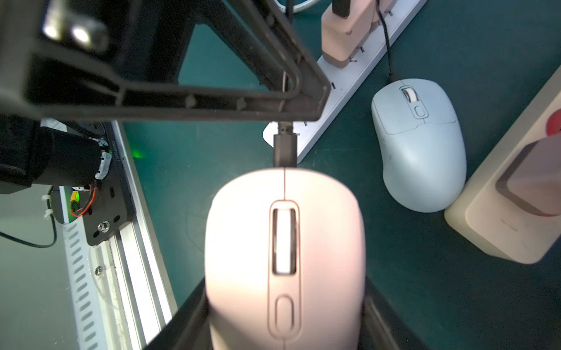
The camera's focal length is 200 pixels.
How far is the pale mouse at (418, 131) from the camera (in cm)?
16.3
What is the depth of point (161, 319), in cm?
21.5
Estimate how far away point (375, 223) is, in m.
0.180
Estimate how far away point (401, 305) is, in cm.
16.3
